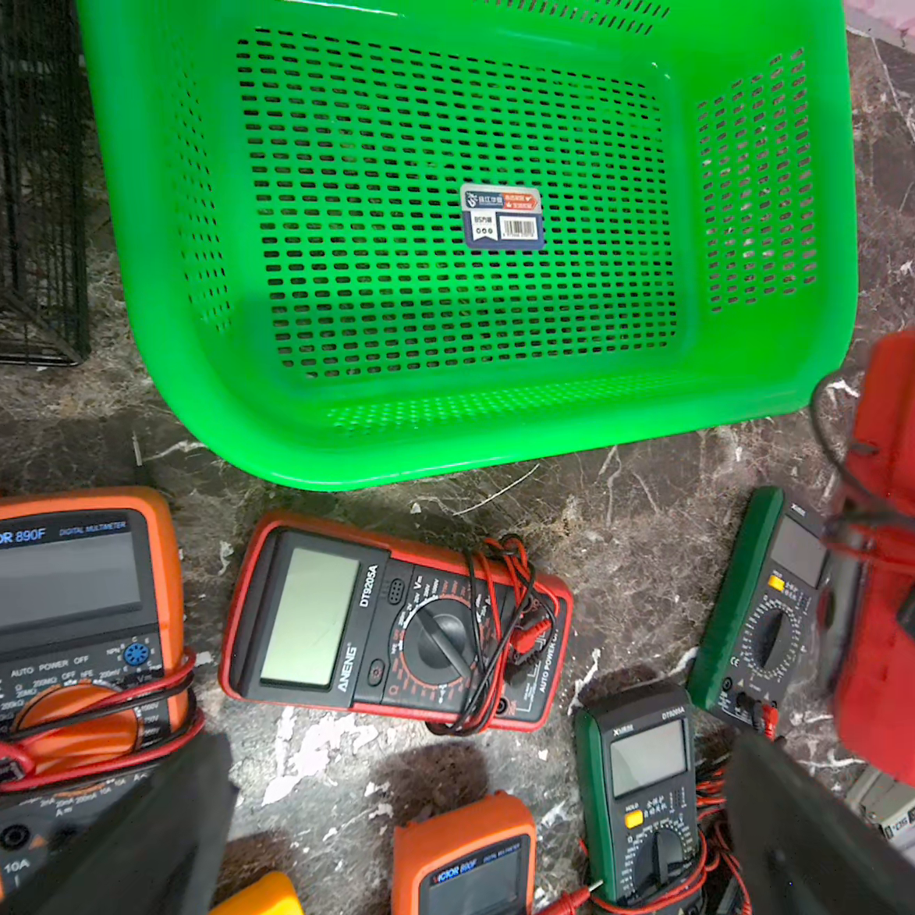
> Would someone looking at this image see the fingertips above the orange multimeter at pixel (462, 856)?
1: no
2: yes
2
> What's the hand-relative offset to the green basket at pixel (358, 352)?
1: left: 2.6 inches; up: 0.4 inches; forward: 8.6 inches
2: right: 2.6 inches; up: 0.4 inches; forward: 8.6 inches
1
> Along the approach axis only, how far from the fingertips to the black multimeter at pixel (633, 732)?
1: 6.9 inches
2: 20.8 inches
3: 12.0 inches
1
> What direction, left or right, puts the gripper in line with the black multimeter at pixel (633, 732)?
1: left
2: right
2
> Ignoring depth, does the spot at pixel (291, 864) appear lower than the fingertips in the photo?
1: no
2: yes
2
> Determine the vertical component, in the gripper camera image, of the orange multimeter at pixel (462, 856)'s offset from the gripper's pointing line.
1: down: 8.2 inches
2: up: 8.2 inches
1
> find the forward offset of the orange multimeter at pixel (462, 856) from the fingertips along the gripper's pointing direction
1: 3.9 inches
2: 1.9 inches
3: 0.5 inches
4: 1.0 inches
1
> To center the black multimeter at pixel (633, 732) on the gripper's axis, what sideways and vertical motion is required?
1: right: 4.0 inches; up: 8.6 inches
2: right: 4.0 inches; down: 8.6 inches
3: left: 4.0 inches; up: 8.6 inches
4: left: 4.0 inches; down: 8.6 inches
2
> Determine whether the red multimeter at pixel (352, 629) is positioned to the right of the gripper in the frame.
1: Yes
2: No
2
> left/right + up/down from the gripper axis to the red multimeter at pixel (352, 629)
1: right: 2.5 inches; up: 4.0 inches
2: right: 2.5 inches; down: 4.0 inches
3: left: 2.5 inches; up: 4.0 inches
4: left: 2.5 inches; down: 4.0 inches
4
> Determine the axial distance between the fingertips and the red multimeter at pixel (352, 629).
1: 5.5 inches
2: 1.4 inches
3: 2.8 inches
1
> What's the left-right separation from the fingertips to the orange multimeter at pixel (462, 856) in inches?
Left: 0.4 inches.
